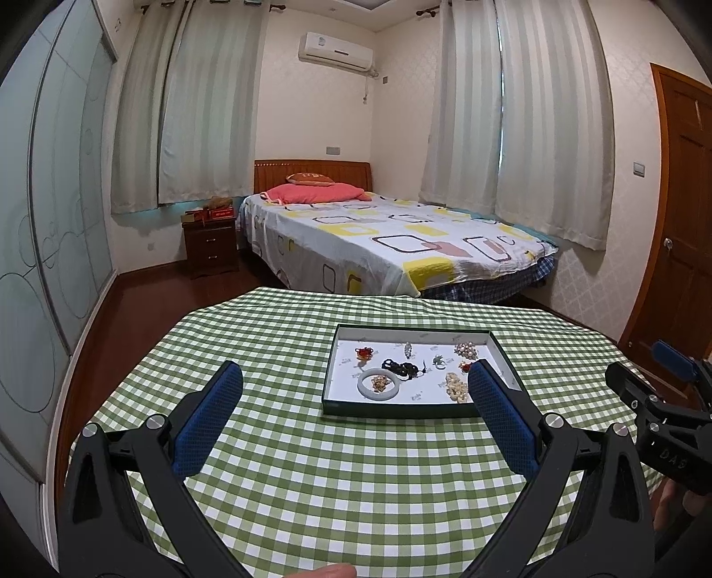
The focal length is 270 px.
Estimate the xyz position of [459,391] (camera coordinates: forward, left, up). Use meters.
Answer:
(0.407, -0.171, -0.173)

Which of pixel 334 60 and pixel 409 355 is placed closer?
pixel 409 355

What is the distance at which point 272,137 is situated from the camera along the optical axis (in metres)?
2.326

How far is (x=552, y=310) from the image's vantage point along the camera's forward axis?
1.618 metres

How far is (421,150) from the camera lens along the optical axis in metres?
2.388

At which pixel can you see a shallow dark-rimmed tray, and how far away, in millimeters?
(329, 378), 430 millimeters

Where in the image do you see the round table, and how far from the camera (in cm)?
[311,479], 27.1 cm

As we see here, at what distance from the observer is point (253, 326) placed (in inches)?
23.04

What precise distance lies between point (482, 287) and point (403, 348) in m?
0.683

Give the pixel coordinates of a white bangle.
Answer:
(366, 391)

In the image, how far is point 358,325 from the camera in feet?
1.822

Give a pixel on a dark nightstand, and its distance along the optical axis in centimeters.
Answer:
(211, 247), 203.1 centimeters

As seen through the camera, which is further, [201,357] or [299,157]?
[299,157]

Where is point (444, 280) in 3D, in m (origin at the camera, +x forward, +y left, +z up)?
(0.882, -0.295, 0.020)

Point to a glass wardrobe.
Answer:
(40, 248)

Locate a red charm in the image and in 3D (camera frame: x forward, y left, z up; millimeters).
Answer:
[364, 353], at (492, -15, -121)

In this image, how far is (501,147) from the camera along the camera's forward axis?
5.516 feet

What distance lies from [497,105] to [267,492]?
2380 millimetres

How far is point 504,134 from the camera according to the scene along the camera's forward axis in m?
1.605

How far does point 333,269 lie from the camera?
3.595 feet

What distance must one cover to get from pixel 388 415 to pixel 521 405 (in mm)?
327

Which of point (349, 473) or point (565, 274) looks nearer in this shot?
point (349, 473)

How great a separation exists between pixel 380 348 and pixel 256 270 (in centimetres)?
197.3
